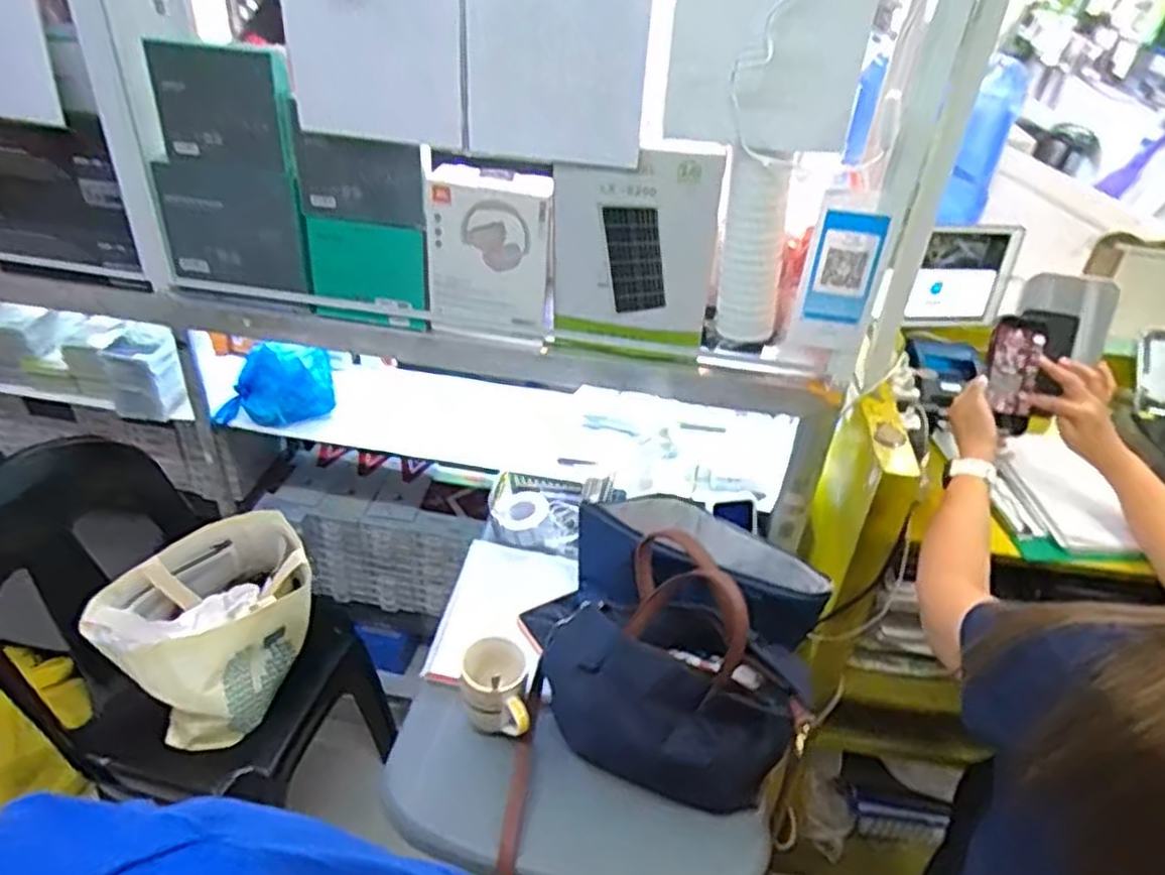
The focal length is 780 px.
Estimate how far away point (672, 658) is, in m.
0.768
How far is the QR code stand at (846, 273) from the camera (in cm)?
97.4
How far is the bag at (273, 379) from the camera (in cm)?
129.8
